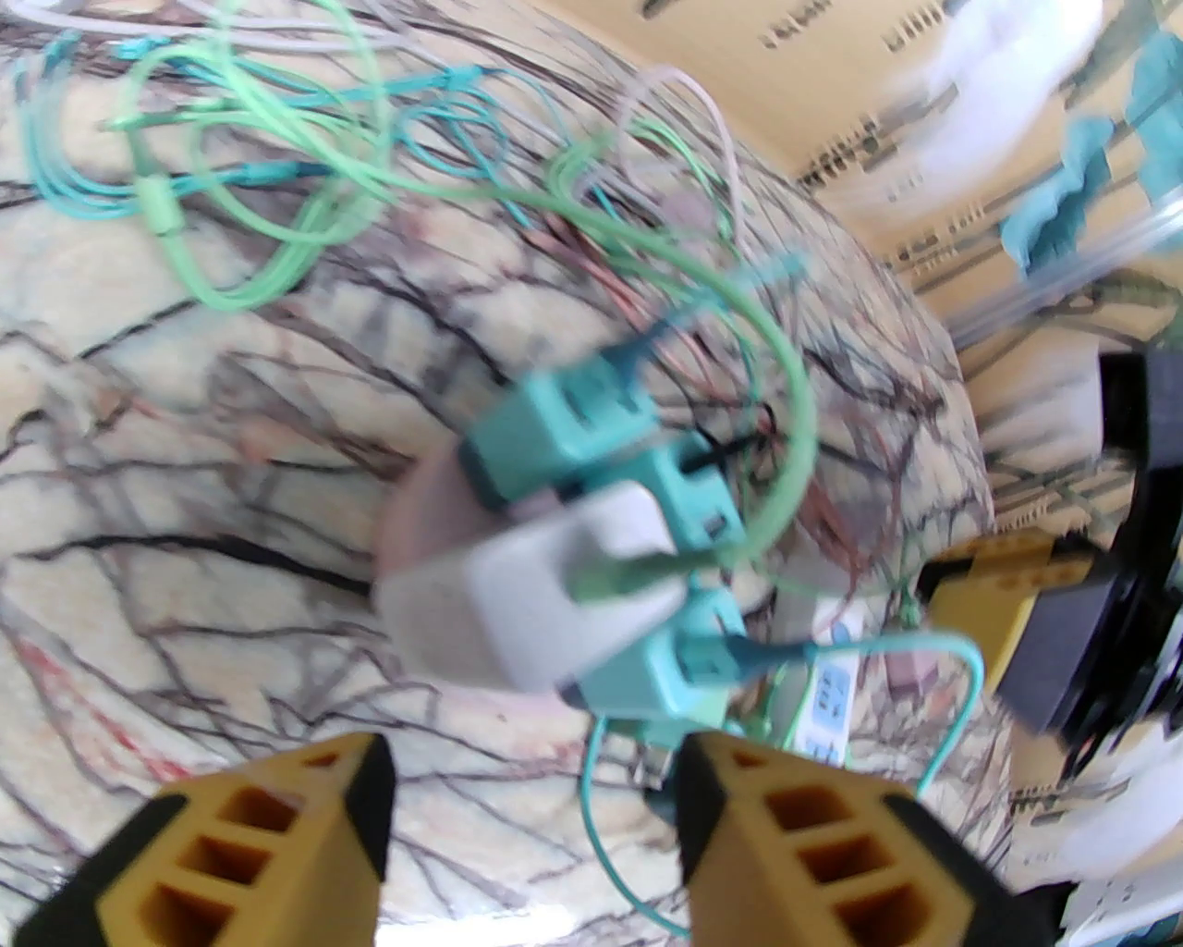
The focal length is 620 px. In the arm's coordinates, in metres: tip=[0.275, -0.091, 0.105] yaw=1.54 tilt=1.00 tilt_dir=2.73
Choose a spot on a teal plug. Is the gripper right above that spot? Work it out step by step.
Teal plug: pixel (565, 422)
Where the gripper would land: (344, 722)
Offset right in the image ≈ 0.029 m
Offset up in the image ≈ 0.074 m
Image right, in the arm's axes = (cos(yaw), sin(yaw)) = (cos(1.54), sin(1.54)) = (0.031, 1.000)
Image up, in the arm's axes = (-sin(yaw), cos(yaw)) = (-1.000, 0.031)
Move = offset right · image right + offset up · image up = 0.029 · (0.031, 1.000) + 0.074 · (-1.000, 0.031) = (-0.073, 0.031) m
Target = tip + move = (0.275, -0.091) + (-0.073, 0.031) = (0.202, -0.060) m
Distance to move = √((-0.073)² + 0.031²) = 0.079 m
Lined up (within 0.02 m)? 0.079 ≥ 0.02, so no
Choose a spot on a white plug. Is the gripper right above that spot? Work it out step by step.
White plug: pixel (486, 613)
Where the gripper would land: (344, 722)
Offset right in the image ≈ 0.003 m
Offset up in the image ≈ 0.024 m
Image right, in the arm's axes = (cos(yaw), sin(yaw)) = (cos(1.54), sin(1.54)) = (0.031, 1.000)
Image up, in the arm's axes = (-sin(yaw), cos(yaw)) = (-1.000, 0.031)
Move = offset right · image right + offset up · image up = 0.003 · (0.031, 1.000) + 0.024 · (-1.000, 0.031) = (-0.024, 0.004) m
Target = tip + move = (0.275, -0.091) + (-0.024, 0.004) = (0.251, -0.087) m
Distance to move = √((-0.024)² + 0.004²) = 0.024 m
Lined up (within 0.02 m)? 0.024 ≥ 0.02, so no
